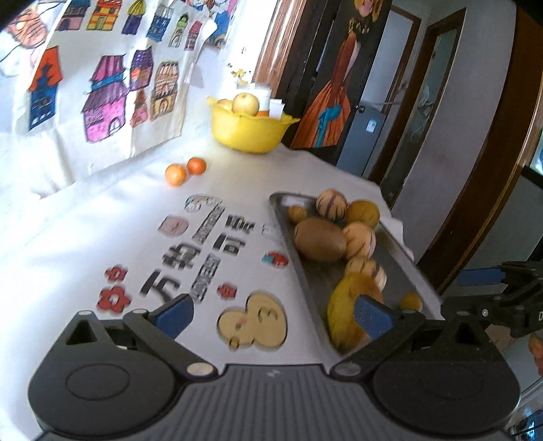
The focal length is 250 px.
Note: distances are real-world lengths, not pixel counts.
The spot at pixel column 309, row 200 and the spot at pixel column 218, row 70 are 15 inches apart.
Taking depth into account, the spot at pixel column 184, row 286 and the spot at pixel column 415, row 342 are 8 inches apart.
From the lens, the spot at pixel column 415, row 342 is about 3 inches away.
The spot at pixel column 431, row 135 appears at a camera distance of 52 inches.
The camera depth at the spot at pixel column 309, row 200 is 16 inches.
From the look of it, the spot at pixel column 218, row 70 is 19 inches from the camera.
